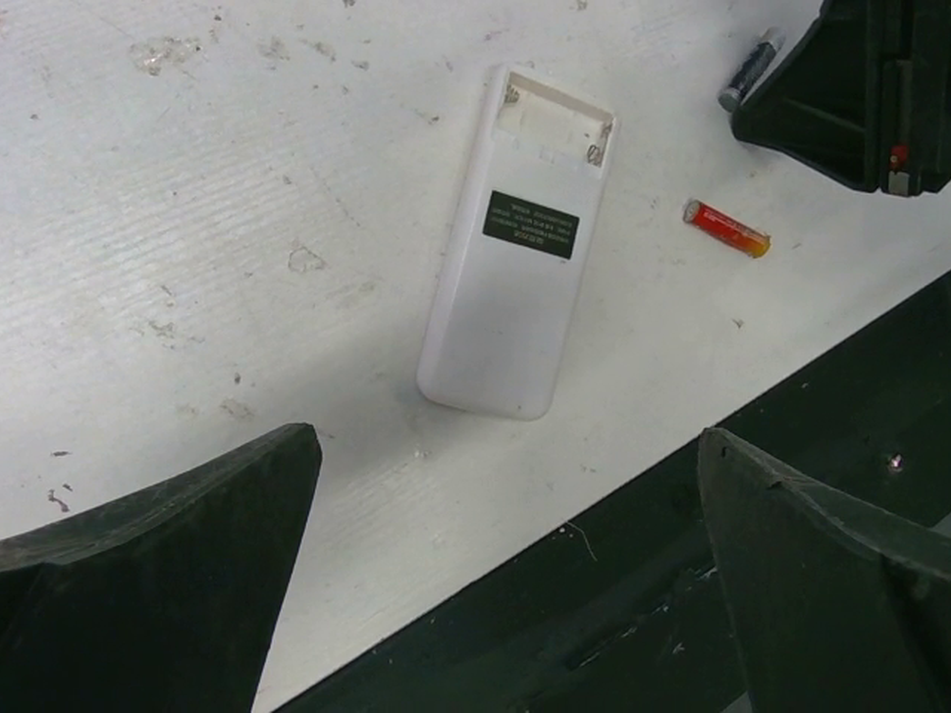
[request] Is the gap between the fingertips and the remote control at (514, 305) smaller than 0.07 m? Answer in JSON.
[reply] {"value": false}
